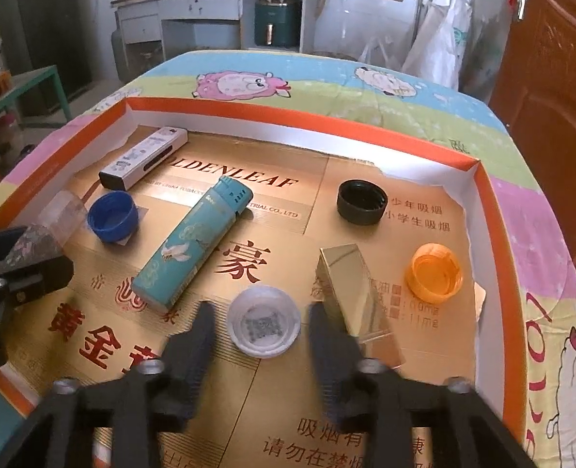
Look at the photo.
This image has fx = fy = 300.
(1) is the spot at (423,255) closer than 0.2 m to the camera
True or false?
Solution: true
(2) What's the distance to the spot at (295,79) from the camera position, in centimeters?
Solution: The spot at (295,79) lies at roughly 33.9 cm from the camera.
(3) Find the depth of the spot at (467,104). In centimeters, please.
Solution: The spot at (467,104) appears at a camera distance of 36.0 cm.
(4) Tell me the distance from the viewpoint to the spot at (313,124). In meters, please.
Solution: The spot at (313,124) is at a depth of 0.203 m.
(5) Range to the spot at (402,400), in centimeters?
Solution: The spot at (402,400) is at a depth of 6.3 cm.
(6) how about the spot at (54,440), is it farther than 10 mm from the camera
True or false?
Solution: true
